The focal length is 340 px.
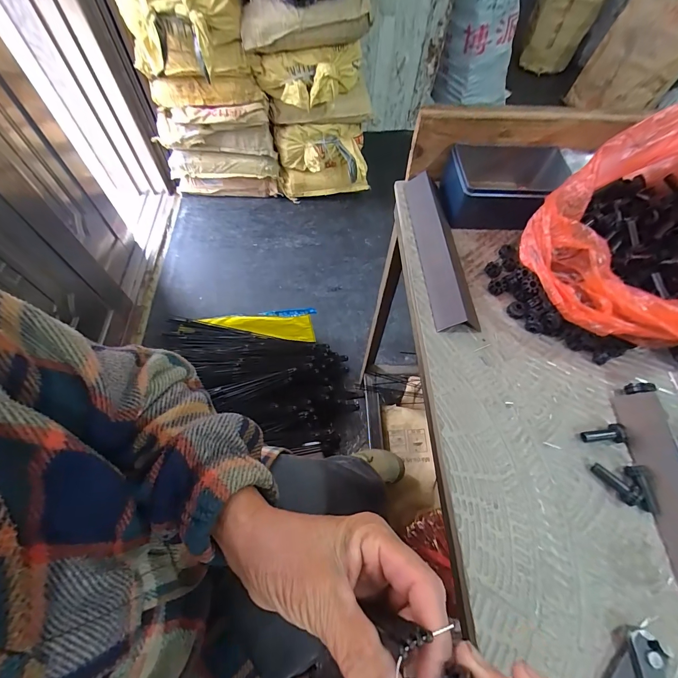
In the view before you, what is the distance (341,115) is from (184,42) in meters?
0.620

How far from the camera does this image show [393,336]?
4.313ft

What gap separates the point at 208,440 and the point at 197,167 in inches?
69.36

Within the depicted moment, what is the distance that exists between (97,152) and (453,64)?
74.22 inches

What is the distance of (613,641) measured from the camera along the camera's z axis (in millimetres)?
260

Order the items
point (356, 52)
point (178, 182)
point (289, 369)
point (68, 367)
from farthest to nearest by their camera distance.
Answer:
point (178, 182) → point (356, 52) → point (289, 369) → point (68, 367)

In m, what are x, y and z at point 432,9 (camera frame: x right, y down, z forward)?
(0.400, -1.413, 1.469)

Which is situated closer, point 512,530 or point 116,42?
point 512,530

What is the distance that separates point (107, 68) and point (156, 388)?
1.666 m

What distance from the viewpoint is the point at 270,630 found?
39.4 centimetres

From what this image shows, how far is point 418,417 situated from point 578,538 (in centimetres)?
76.1

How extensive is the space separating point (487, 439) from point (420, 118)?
0.384m

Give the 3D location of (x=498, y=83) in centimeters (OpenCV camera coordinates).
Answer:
(90.7, -145.7, 195.3)

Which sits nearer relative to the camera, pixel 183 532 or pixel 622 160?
pixel 183 532

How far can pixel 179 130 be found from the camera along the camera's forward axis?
1.496 meters

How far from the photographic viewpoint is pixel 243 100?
1.408m

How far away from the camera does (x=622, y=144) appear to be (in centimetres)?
34.4

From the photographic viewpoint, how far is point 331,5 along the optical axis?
41.52 inches

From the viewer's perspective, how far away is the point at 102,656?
19.4 centimetres

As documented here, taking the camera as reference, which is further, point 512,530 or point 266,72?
point 266,72

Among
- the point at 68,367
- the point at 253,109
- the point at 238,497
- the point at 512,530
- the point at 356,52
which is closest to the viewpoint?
the point at 238,497

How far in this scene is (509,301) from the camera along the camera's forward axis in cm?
40.5

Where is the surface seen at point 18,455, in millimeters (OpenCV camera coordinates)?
(-176, 64, 188)
